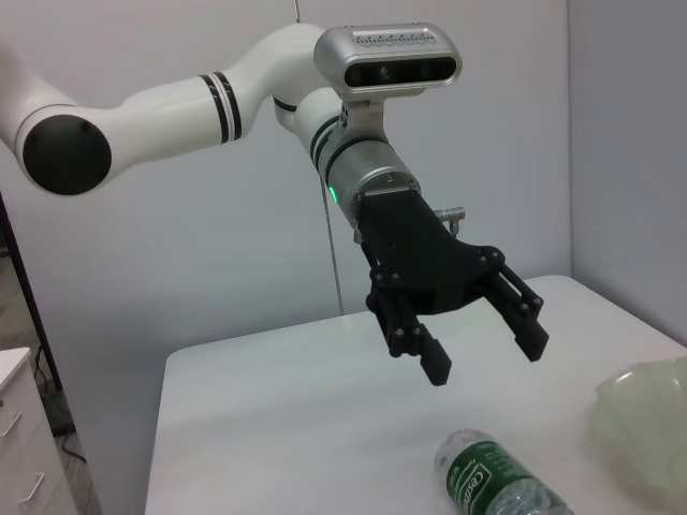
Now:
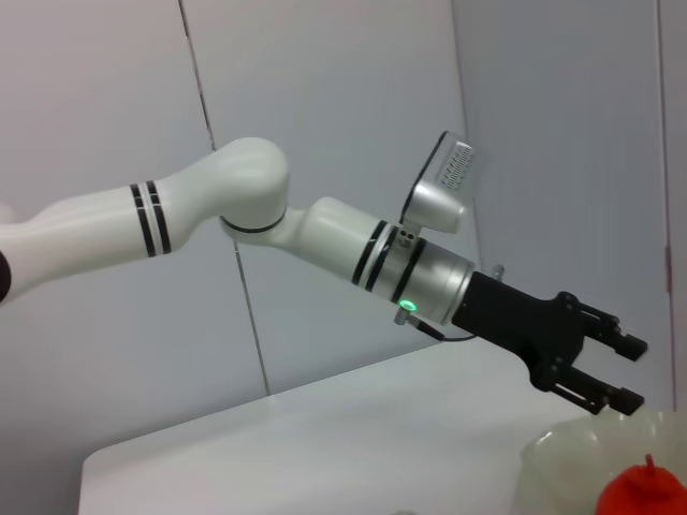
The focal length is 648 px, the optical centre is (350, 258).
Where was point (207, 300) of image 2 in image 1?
[290, 217]
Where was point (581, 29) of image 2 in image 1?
out of view
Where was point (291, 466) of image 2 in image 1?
[360, 381]
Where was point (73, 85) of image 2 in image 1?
out of view
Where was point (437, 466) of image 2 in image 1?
[506, 395]
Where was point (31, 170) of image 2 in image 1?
[131, 73]
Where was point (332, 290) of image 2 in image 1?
hidden
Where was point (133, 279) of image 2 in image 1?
[221, 189]
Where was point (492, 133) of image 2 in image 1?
[599, 61]
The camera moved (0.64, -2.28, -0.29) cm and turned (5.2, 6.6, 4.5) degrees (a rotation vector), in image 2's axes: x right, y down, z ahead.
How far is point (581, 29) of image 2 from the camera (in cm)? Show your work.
Same point in image 1: out of view, so can't triangulate
Depth by eye ≈ 66.4 cm
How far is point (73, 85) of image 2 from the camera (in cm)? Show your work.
Same point in image 1: out of view, so can't triangulate
Depth by eye ≈ 77.5 cm
